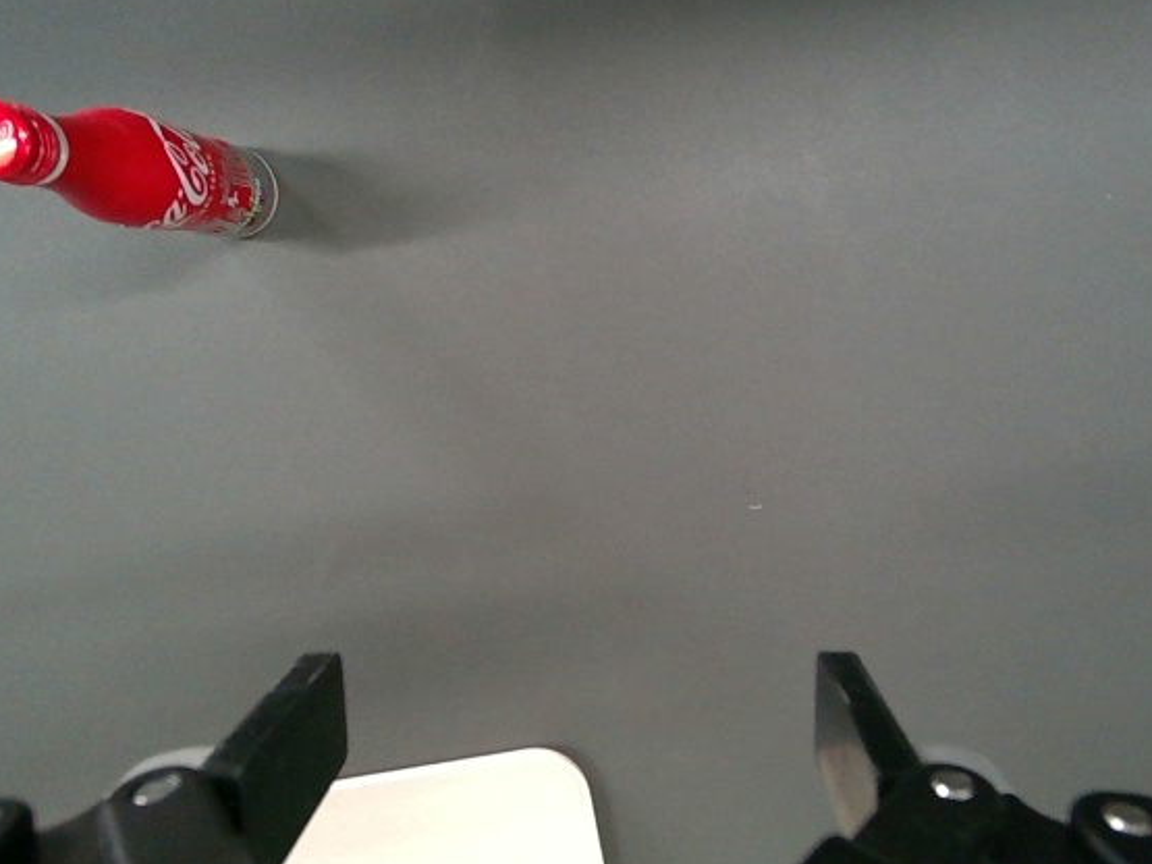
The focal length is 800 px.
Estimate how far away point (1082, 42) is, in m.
0.467
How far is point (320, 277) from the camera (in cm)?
47.1
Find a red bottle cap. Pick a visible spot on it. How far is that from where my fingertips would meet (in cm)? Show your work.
Where the fingertips would meet: at (571, 666), depth ≈ 15.5 cm
Red bottle cap: at (5, 142), depth ≈ 28.5 cm
Ahead = object depth - fingertip depth = 28.5 - 15.5 = 13.0 cm
Right of the fingertips ≈ -21.2 cm
Down from the fingertips ≈ -14.3 cm
Straight-line distance = sqrt(ahead^2 + right^2 + down^2) = sqrt(13.0^2 + (-21.2)^2 + (-14.3)^2) = 28.7 cm
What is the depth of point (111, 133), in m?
0.331
